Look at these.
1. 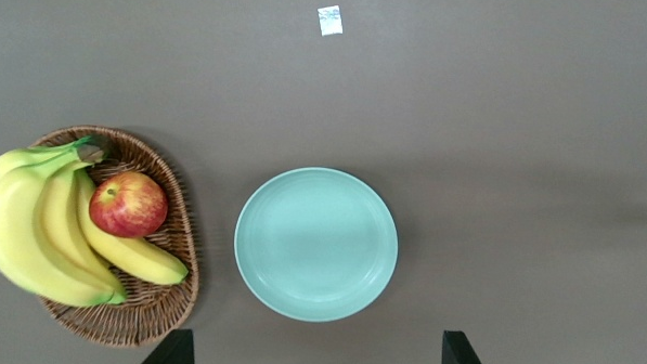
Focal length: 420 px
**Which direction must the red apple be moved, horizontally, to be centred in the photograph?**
right

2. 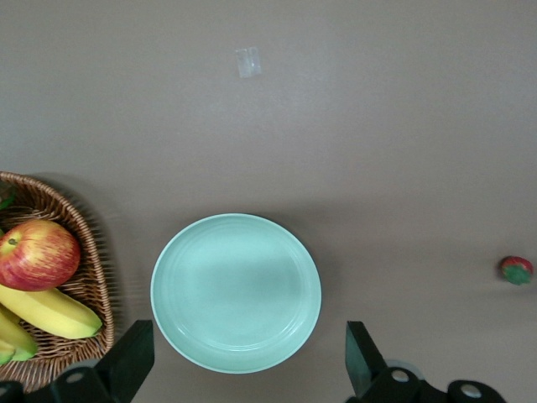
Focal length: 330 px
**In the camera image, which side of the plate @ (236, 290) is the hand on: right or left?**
right

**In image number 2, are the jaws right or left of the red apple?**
right

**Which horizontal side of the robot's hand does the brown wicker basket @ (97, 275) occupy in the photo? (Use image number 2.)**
left

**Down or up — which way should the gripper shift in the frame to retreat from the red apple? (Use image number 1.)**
down

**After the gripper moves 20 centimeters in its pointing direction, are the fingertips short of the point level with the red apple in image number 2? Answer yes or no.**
no

